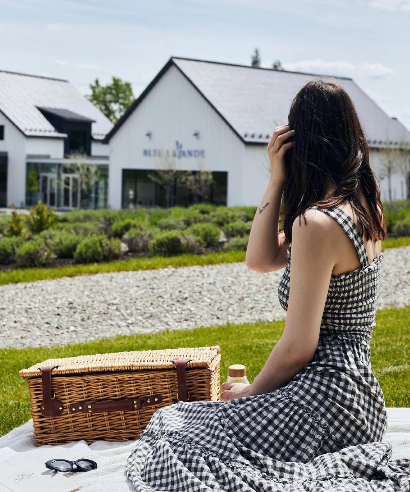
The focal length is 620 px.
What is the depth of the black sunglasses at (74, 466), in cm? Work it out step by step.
Endpoints: (45, 465), (97, 465)
True size ~ 22.1 cm
Size in pixels = 97 - 45 = 52 px
Depth = focal length * true size / size in pixels = 620 * 22.1 / 52 = 263.5 cm
